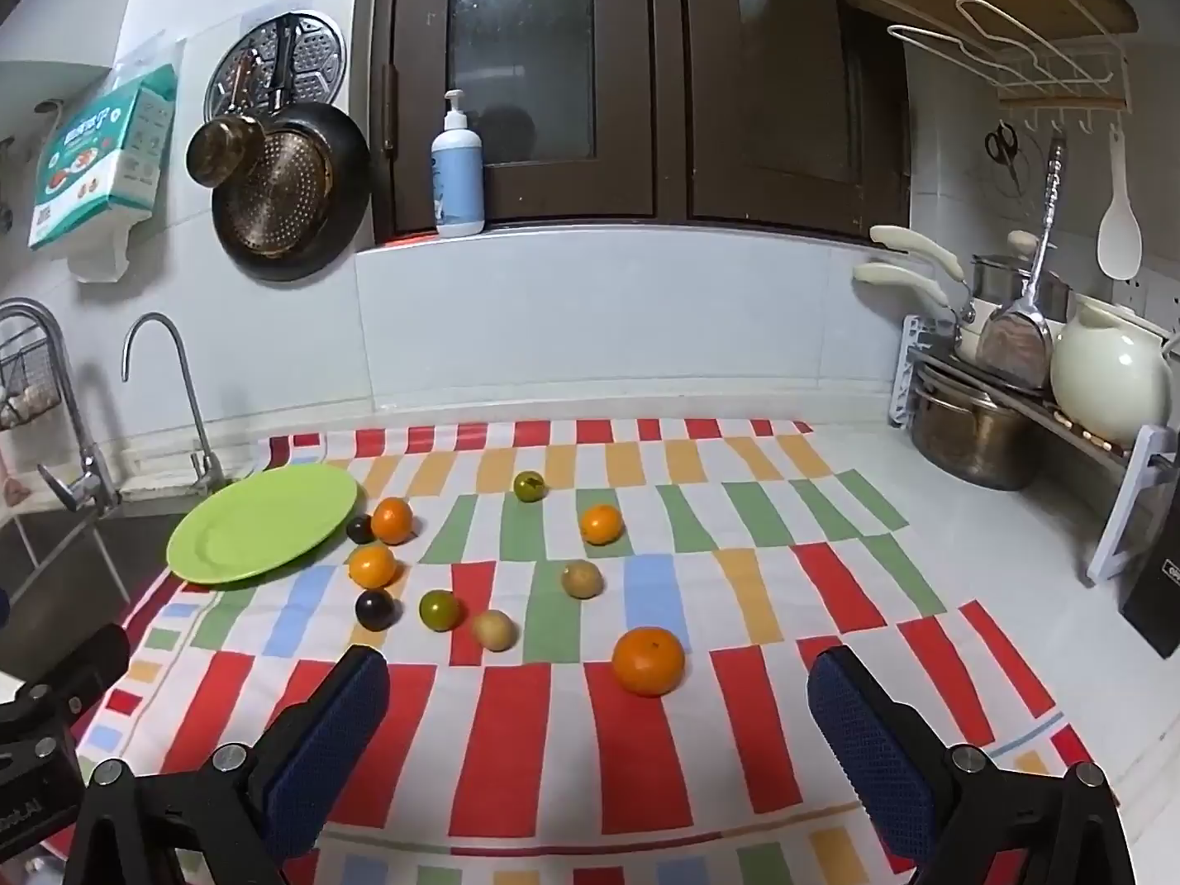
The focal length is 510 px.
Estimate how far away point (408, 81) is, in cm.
45.2
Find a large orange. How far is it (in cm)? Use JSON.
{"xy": [649, 654], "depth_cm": 27.4}
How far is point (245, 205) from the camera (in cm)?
41.2
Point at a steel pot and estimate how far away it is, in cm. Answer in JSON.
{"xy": [974, 438], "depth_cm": 48.5}
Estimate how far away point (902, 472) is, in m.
0.528
